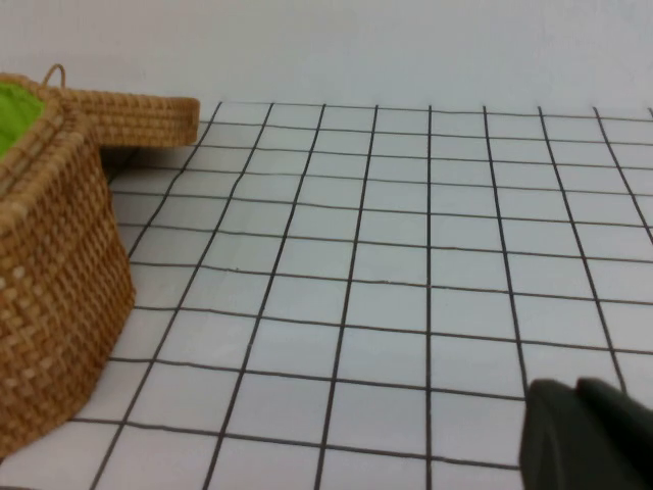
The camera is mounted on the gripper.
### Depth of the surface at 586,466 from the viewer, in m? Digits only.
0.085

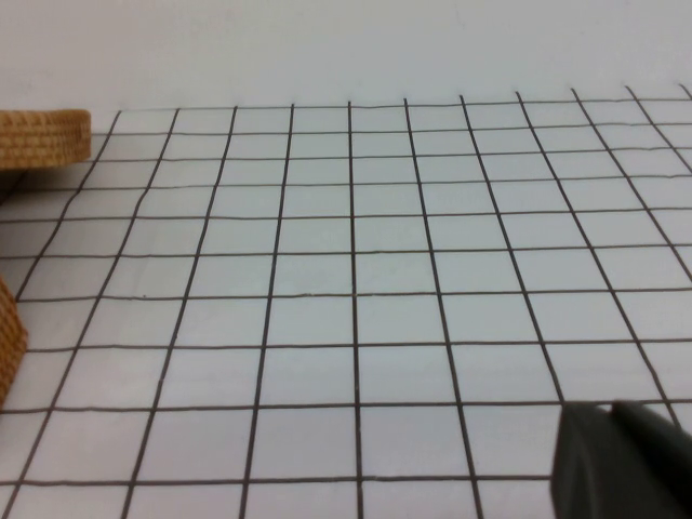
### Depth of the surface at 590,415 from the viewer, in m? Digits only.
0.107

